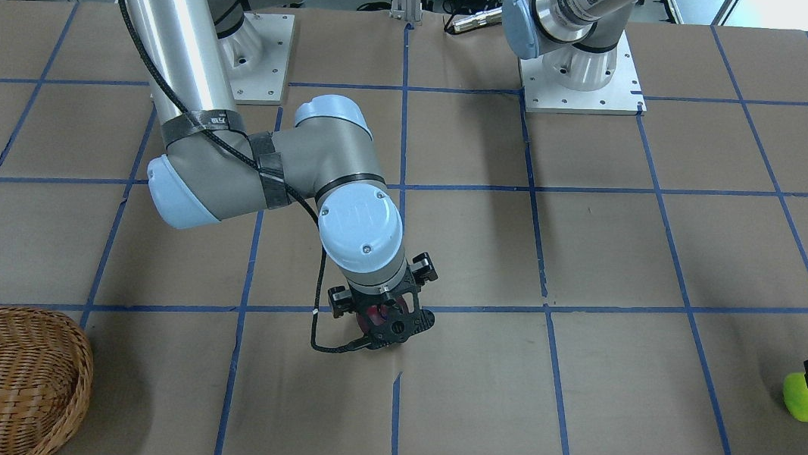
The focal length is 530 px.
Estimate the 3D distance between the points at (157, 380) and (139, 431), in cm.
7.2
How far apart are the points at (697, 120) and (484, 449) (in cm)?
78.8
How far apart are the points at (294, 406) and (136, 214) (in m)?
0.447
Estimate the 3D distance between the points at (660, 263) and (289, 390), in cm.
64.6
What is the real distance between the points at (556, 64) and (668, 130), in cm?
26.5
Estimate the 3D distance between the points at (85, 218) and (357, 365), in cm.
54.3
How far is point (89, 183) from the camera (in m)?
0.941
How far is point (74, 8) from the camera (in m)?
1.162
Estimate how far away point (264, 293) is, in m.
0.859
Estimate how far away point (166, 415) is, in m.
0.756
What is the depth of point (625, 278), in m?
0.901
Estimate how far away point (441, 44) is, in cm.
116.0
